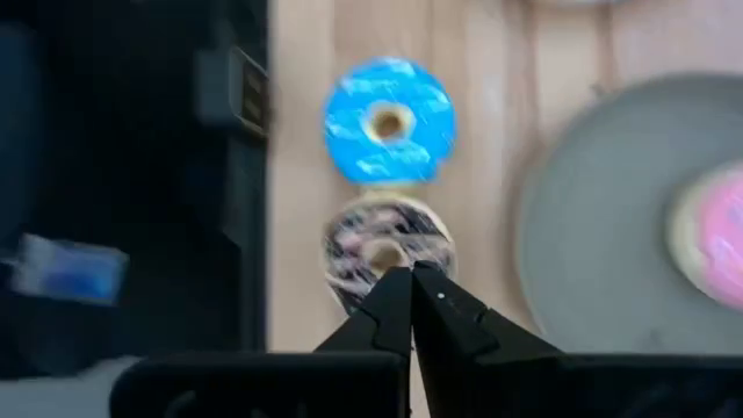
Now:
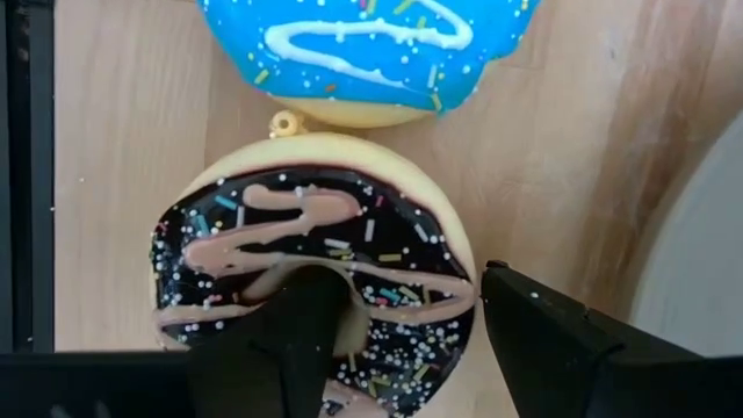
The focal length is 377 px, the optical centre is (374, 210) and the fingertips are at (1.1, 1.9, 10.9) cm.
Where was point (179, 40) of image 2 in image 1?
[318, 168]
